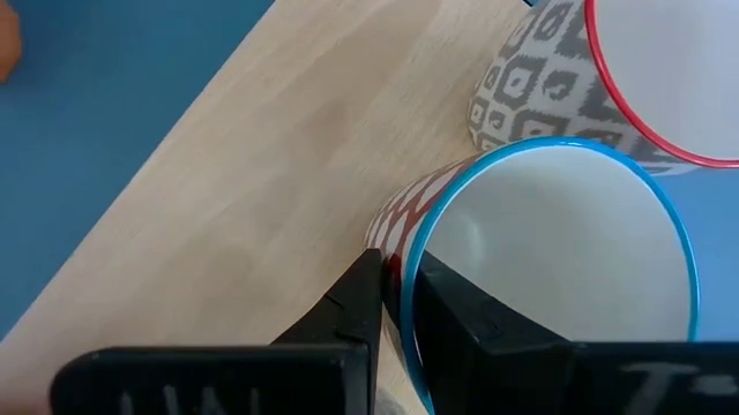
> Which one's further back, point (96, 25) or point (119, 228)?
point (96, 25)
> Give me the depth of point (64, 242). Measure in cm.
21.1
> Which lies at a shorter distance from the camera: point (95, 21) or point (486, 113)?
point (486, 113)
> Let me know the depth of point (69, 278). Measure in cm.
17.5
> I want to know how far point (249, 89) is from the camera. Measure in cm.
19.3
